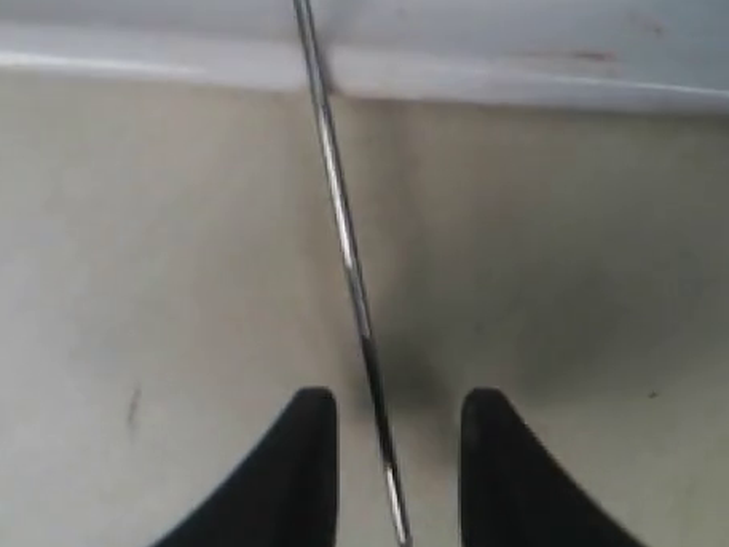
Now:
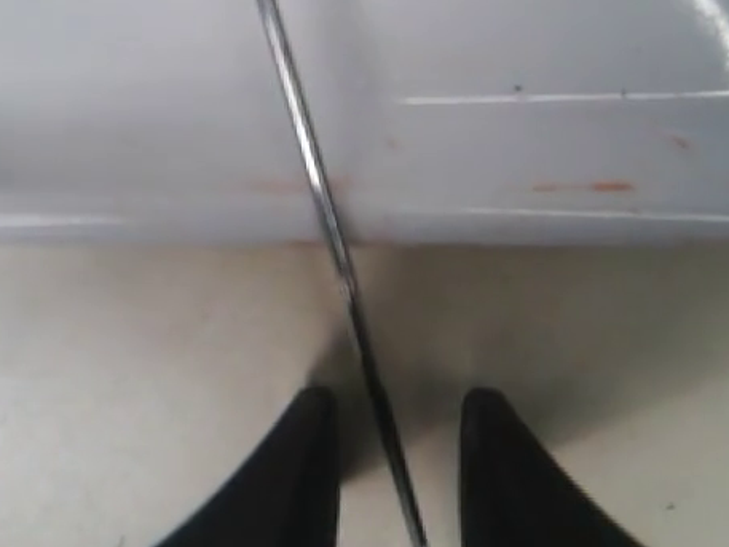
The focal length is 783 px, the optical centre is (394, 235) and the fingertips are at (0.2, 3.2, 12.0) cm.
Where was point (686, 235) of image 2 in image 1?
[660, 101]
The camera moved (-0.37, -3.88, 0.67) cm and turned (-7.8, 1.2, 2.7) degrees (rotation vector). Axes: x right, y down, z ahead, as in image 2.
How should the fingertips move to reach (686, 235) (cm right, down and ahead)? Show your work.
Match in image 1: (660, 101)
Lens distortion: small
Corrected for the turn = (660, 101) rotated by (7.8, -1.2, -2.7) degrees = (641, -23)
Shift in y = -23 - 235 = -258 px
Pixels from centre = -23 - 235 = -258 px
Depth = (focal length × move down - pixels from centre × move ahead) / shift = (783 × (-3.88) - (-258) × 0.67) / (-258) = (-3038.04 - (-172.86)) / (-258) = -2865.18 / (-258) = 11.1 cm
Right of the camera = (x - centre x) × depth / focal length = (686 - 394) × 11.1 / 783 = 4.1 cm
Down from the camera = (y - centre y) × depth / focal length = (235 - 235) × 11.1 / 783 = 0.0 cm
From the fingertips = (right, down, depth) - fingertips = (4.1, 0.0, 11.1) - (0.2, 3.2, 12.0) = (3.9, -3.2, -0.9) cm
If I closed now, would that point be between the fingertips? no
